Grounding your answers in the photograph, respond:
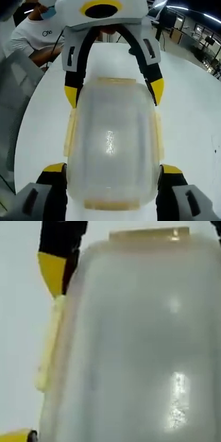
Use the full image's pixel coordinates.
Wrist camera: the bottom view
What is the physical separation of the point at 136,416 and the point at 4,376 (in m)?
0.155

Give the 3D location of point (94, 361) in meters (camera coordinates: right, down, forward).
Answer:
(-0.011, 0.020, 0.148)

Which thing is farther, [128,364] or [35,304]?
[35,304]

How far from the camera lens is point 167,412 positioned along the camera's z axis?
124mm

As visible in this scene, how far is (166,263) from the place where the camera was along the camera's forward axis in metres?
0.165

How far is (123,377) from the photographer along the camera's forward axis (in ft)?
0.460

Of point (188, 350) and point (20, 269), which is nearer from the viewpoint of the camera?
point (188, 350)

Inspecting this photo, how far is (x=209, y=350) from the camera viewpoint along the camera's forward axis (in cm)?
13.3

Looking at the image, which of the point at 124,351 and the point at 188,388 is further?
the point at 124,351

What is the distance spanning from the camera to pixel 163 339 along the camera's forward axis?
0.477 ft

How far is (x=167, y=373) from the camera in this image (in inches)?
5.34

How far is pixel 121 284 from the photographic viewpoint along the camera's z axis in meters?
0.166

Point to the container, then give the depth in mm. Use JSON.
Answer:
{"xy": [151, 373], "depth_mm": 138}

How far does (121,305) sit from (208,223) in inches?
7.55

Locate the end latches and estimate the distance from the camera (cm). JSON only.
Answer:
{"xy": [149, 237], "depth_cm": 17.1}

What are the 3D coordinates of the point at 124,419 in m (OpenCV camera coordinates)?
(0.007, 0.053, 0.128)

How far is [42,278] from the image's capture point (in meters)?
0.270

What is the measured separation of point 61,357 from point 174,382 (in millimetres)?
75

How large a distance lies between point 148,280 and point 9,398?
17.2 cm
